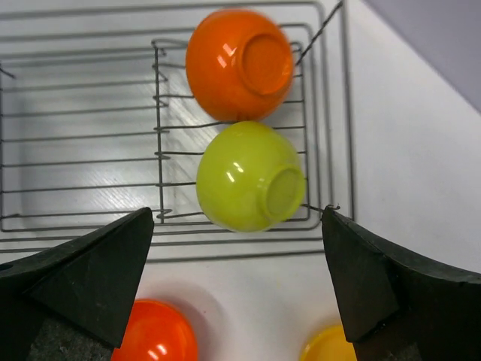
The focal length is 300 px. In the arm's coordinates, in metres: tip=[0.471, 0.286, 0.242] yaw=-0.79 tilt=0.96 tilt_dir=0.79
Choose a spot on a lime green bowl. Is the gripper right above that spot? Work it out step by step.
Lime green bowl: at (251, 182)
Where the gripper would land: (244, 211)
Offset right in the image ≈ 0.006 m
Offset up in the image ≈ 0.023 m
Image right, in the arm's axes = (cos(yaw), sin(yaw)) = (cos(-0.79), sin(-0.79)) = (0.704, -0.710)
Image up, in the arm's axes = (-sin(yaw), cos(yaw)) = (0.710, 0.704)
Move = offset right × image right + offset up × image up = 0.006 × (0.704, -0.710) + 0.023 × (0.710, 0.704) = (0.021, 0.012) m
Target = tip + move = (0.471, 0.286) + (0.021, 0.012) = (0.492, 0.298) m
Length of the move = √(0.021² + 0.012²) = 0.024 m
Lined up (within 0.02 m)? 0.024 ≥ 0.02, so no
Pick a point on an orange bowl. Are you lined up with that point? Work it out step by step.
Orange bowl: at (239, 62)
Where the gripper would land: (244, 211)
Offset right in the image ≈ -0.003 m
Offset up in the image ≈ 0.126 m
Image right, in the arm's axes = (cos(yaw), sin(yaw)) = (cos(-0.79), sin(-0.79)) = (0.704, -0.710)
Image up, in the arm's axes = (-sin(yaw), cos(yaw)) = (0.710, 0.704)
Move = offset right × image right + offset up × image up = -0.003 × (0.704, -0.710) + 0.126 × (0.710, 0.704) = (0.087, 0.091) m
Target = tip + move = (0.471, 0.286) + (0.087, 0.091) = (0.558, 0.377) m
Length of the move = √(0.087² + 0.091²) = 0.126 m
Lined up (within 0.02 m)? 0.126 ≥ 0.02, so no
